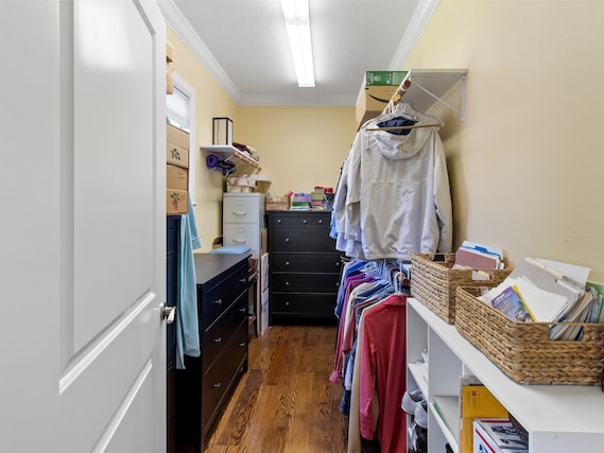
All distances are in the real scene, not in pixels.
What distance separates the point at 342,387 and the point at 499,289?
1.91 metres

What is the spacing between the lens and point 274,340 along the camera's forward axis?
3.49 meters

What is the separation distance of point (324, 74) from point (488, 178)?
255 centimetres

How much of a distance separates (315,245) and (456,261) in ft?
7.82

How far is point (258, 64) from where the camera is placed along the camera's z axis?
323cm

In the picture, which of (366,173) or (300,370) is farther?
(300,370)

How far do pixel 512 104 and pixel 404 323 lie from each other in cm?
108

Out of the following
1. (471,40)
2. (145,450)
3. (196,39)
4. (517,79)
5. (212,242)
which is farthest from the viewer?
(212,242)

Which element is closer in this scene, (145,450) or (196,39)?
(145,450)

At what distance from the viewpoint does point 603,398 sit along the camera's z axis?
26.2 inches

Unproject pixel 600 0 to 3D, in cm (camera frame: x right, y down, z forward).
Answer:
(75, -57, 80)

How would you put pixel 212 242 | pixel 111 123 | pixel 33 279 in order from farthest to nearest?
pixel 212 242 → pixel 111 123 → pixel 33 279

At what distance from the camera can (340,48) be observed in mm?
2867

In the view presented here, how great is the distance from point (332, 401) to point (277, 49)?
291cm

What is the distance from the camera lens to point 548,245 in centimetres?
99

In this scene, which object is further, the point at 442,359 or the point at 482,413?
the point at 442,359

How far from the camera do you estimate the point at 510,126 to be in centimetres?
120

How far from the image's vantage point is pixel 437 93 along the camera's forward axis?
5.86 feet

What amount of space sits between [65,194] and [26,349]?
249 mm

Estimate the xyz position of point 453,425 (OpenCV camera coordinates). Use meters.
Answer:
(0.49, 0.64, 1.03)

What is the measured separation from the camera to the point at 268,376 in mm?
2708

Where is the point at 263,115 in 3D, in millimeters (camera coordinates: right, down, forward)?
(-485, -1429, 4219)

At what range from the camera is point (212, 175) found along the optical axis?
138 inches
